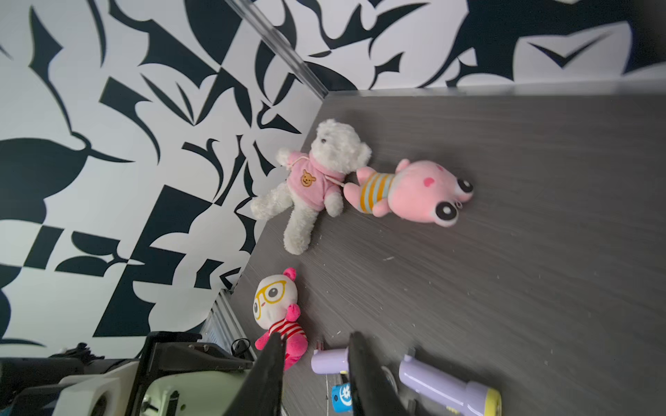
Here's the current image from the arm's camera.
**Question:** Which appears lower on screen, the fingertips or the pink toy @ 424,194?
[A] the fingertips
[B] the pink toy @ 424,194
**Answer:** [A] the fingertips

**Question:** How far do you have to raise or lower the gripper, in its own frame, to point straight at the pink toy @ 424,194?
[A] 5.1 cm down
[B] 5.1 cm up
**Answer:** [A] 5.1 cm down

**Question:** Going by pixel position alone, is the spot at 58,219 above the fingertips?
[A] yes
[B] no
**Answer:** [A] yes

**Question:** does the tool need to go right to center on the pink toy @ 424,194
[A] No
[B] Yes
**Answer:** [B] Yes

